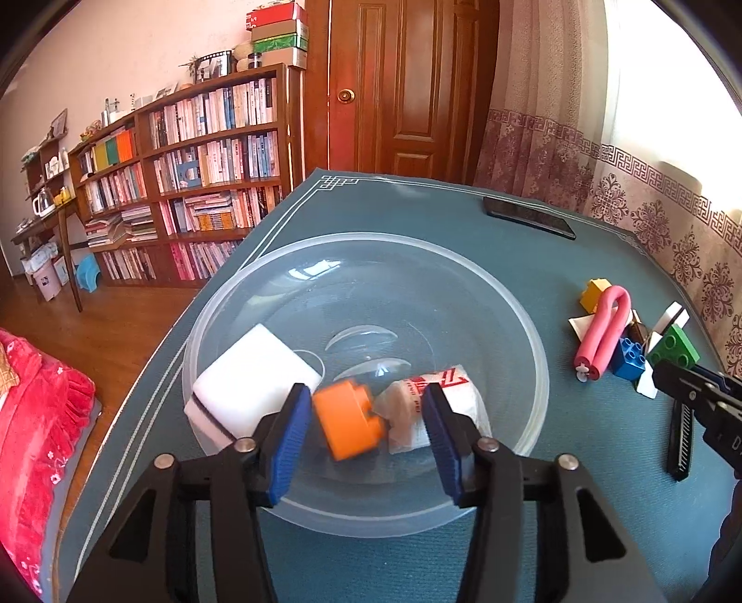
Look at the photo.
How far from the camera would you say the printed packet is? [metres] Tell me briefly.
Roughly 0.126 metres from the viewpoint.
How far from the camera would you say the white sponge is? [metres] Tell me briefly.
Roughly 0.111 metres from the viewpoint.
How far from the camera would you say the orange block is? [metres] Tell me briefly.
Roughly 0.115 metres from the viewpoint.
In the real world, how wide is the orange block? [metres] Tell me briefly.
About 0.024 metres, judging by the image.
